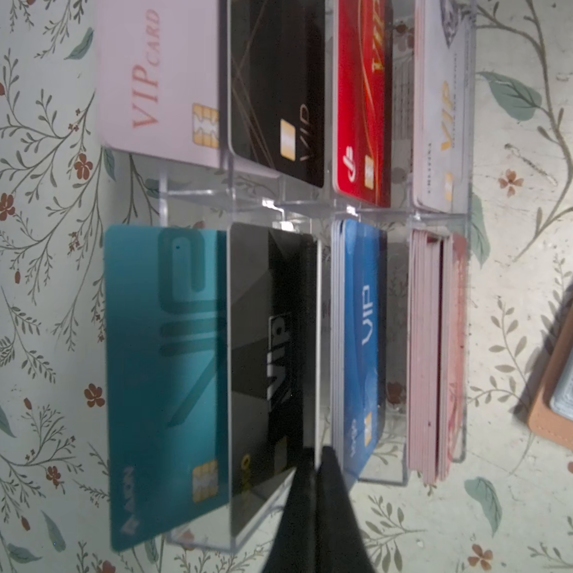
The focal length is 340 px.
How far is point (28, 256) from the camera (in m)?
0.243
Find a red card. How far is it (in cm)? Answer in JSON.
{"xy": [363, 33], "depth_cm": 12.1}
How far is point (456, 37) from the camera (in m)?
0.146
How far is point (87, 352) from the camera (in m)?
0.233
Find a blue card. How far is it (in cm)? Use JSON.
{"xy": [167, 379], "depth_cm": 10.2}
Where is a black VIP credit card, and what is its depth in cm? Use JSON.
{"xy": [273, 267], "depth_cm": 11.3}
